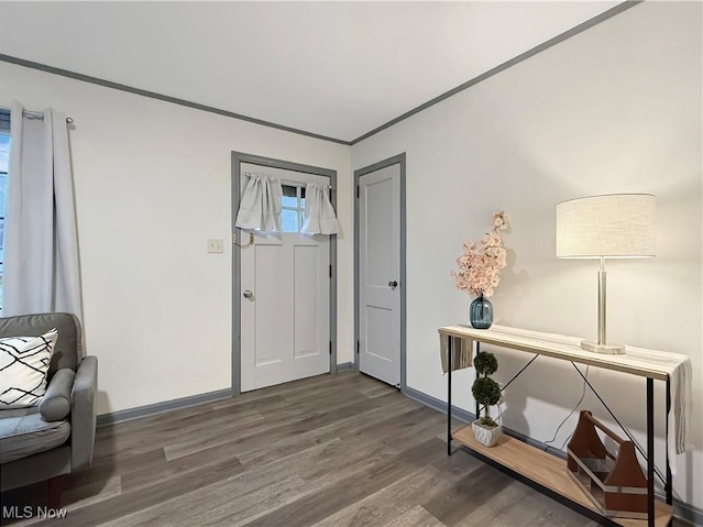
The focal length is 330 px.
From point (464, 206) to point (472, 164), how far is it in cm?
30

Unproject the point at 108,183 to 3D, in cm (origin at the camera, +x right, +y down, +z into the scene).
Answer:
(-176, -58, 241)

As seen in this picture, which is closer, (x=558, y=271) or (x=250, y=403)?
(x=558, y=271)

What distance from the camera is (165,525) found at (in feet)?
4.94

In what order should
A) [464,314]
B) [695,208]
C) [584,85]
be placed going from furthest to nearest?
[464,314] → [584,85] → [695,208]

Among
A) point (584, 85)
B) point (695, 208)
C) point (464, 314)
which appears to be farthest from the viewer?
point (464, 314)

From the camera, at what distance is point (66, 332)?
2074 millimetres

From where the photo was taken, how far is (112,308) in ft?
7.97

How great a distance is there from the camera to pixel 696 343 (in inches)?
59.1

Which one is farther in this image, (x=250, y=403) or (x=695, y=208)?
(x=250, y=403)

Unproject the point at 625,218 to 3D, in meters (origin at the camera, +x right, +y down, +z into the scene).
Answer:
(1.13, -0.19, 1.39)

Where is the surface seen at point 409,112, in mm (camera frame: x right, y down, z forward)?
(503, -1302, 2896)

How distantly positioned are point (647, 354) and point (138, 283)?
3.11m

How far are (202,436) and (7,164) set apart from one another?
7.17 feet

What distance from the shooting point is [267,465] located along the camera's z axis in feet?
6.42

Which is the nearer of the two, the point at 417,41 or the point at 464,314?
the point at 417,41

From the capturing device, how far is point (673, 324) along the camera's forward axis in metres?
1.56

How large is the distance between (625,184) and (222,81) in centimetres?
259

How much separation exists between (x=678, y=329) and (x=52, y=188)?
3.60 meters

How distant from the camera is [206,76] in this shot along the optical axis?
2.34 metres

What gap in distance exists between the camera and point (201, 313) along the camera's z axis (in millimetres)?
2798

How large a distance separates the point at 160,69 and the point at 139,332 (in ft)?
6.16

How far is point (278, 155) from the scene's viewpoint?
320cm
